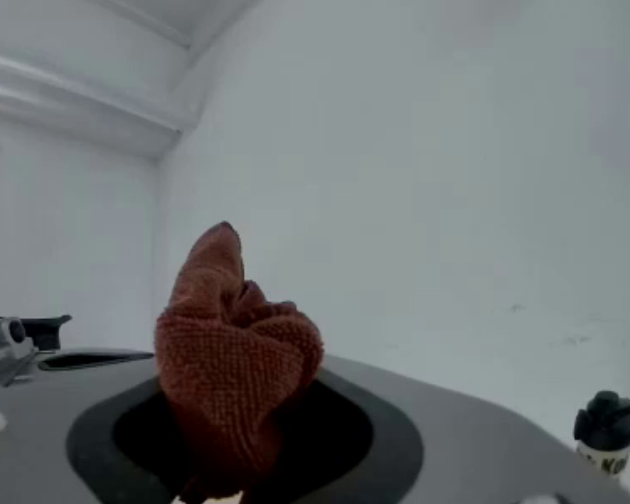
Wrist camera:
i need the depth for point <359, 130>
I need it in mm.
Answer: about 654 millimeters
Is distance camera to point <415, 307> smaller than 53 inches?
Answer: yes
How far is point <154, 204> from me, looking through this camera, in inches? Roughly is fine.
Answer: about 52 inches
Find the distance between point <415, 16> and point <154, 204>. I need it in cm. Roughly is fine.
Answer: about 154 centimeters
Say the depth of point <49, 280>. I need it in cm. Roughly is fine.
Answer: about 80 centimeters
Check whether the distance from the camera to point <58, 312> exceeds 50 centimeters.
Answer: yes
